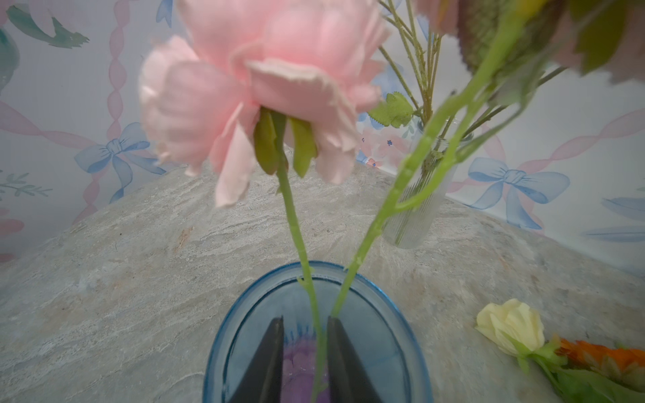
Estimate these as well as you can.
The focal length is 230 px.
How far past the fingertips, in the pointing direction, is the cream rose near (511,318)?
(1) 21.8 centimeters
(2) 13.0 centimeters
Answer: 2
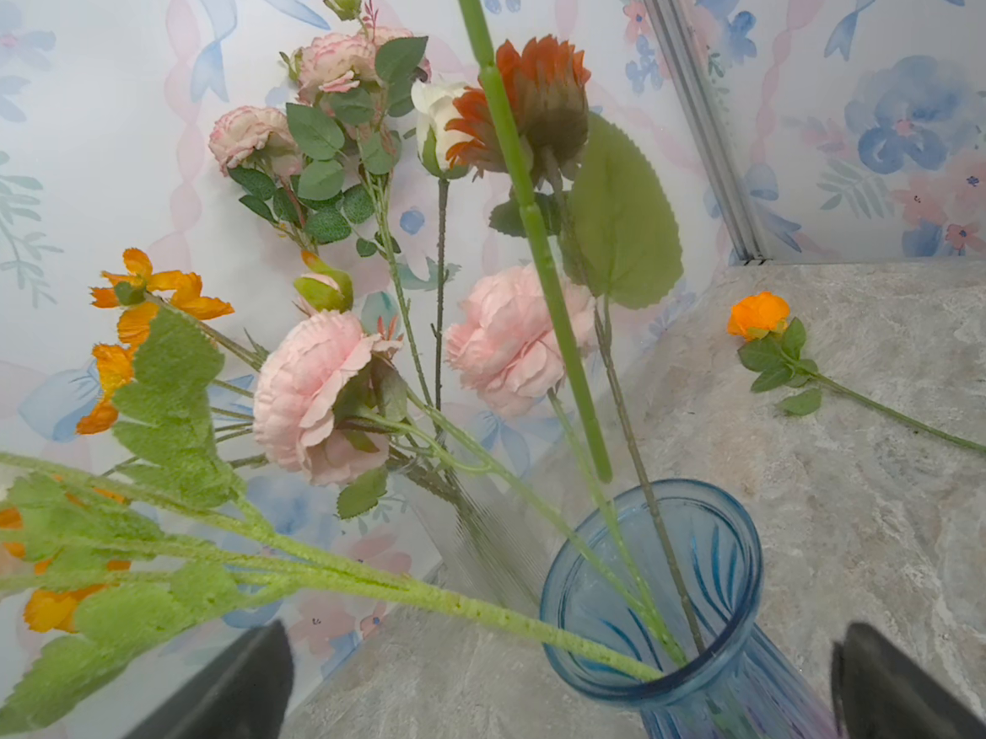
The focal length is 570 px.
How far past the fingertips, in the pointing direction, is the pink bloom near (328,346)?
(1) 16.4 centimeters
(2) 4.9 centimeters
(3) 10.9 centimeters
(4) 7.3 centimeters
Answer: 1
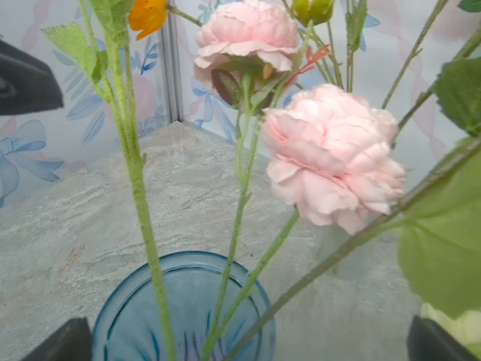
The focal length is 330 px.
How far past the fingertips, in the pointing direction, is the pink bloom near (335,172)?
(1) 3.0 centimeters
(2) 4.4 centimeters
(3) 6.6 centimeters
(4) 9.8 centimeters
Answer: 3
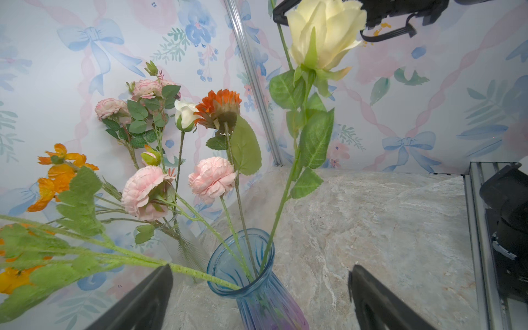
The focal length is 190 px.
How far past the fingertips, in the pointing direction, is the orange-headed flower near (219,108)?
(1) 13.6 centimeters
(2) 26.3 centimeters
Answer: 2
